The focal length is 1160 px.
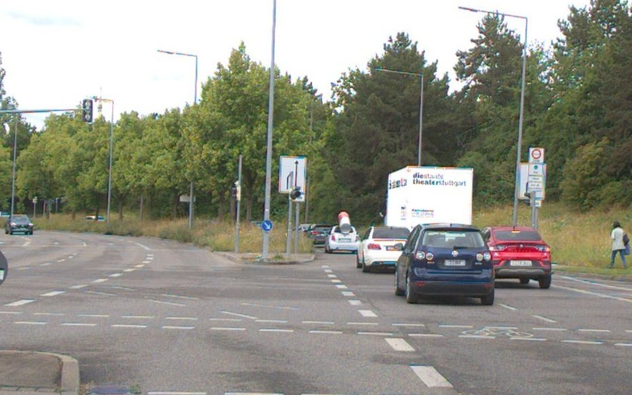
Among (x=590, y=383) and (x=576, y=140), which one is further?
(x=576, y=140)

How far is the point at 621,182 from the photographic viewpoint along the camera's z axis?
224 ft

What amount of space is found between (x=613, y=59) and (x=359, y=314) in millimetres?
57398

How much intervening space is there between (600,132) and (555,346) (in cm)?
6033

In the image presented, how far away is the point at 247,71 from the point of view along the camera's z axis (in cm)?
6337

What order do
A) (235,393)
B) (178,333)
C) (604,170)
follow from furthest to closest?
1. (604,170)
2. (178,333)
3. (235,393)

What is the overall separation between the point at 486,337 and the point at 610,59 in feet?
213

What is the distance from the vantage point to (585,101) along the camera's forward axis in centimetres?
7606

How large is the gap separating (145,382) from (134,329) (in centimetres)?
507

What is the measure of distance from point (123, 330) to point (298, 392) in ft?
19.3

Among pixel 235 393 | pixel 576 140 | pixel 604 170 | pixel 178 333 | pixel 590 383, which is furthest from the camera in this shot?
pixel 576 140

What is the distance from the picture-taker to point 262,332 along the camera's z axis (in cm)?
1568

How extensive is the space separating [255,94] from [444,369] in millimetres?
50523

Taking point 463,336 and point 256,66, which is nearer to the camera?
point 463,336

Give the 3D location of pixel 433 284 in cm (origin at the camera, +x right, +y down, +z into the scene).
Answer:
(225, 159, 2213)

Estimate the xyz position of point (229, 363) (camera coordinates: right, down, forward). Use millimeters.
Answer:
(-909, 1657, 12099)

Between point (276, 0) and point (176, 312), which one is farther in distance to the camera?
point (276, 0)

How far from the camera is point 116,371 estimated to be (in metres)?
11.3

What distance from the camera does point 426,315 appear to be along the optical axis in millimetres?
19567

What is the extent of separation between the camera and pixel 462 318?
18896 millimetres

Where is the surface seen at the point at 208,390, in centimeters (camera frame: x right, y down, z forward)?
(-96, 165, 1039)

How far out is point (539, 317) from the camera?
19699 mm

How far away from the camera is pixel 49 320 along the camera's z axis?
56.0 ft
